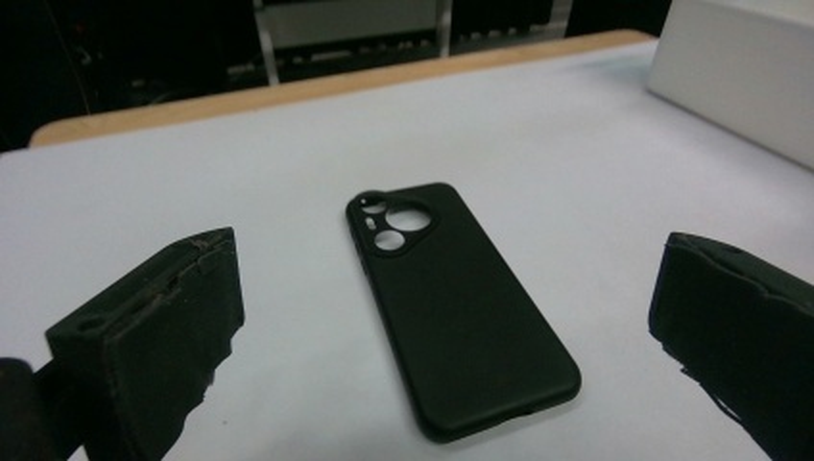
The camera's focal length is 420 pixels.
Operator: Calculate the distance from the white box near x=734, y=64 to the black phone case near x=486, y=367. Round it.
Robot: 36 cm.
Operator: Find the true width of the black phone case near x=486, y=367. Round it.
Robot: 7 cm.
Operator: Depth of the black phone case near x=486, y=367 from the viewer? Round it.
Robot: 19 cm.
